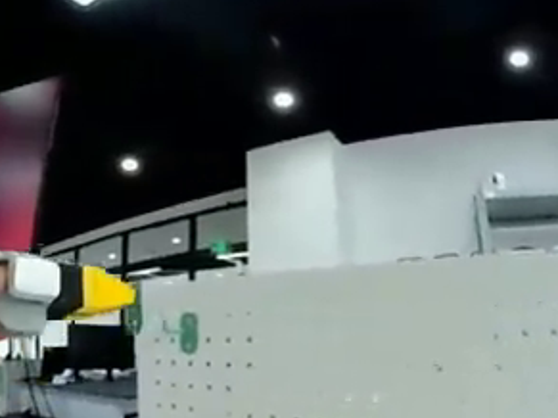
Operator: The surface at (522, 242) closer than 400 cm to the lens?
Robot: Yes
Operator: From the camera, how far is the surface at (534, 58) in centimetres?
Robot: 231 cm
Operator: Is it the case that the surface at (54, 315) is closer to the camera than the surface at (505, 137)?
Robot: Yes
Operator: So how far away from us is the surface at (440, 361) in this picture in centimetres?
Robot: 29 cm
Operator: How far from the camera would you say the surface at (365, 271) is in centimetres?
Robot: 35 cm
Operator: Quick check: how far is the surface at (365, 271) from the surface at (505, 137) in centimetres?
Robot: 282 cm
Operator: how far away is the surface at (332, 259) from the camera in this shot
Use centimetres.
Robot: 266 cm
